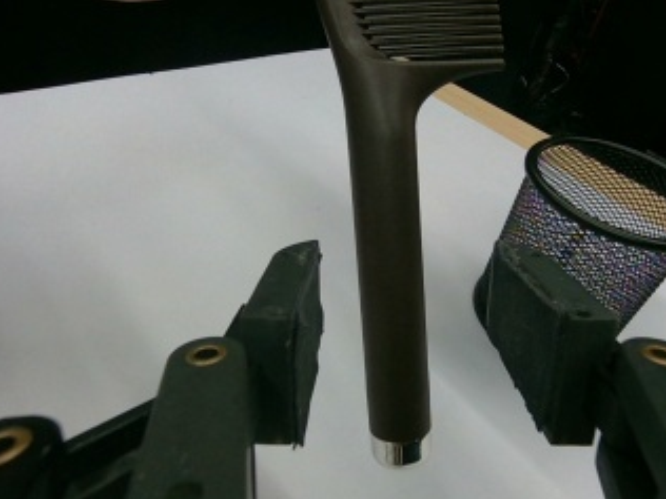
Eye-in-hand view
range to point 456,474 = 196 millimetres
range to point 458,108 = 504 millimetres
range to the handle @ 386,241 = 90 millimetres
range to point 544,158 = 230 millimetres
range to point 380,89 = 87 millimetres
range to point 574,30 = 1633 millimetres
